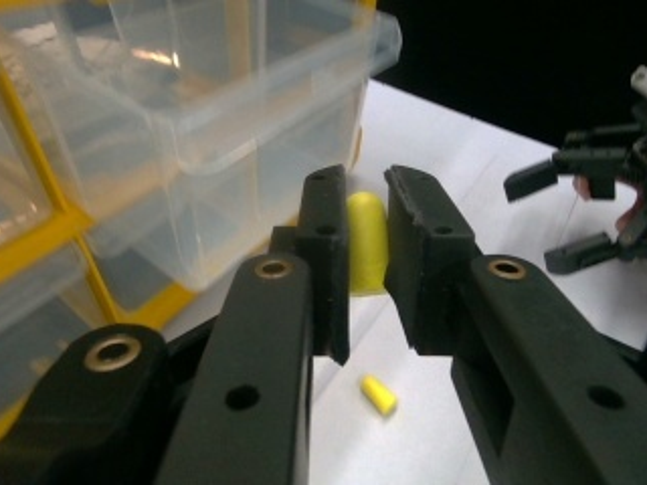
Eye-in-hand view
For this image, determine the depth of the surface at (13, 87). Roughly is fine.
0.16 m.
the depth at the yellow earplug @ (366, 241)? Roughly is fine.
0.11 m.
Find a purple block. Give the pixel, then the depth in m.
This photo doesn't show any purple block.
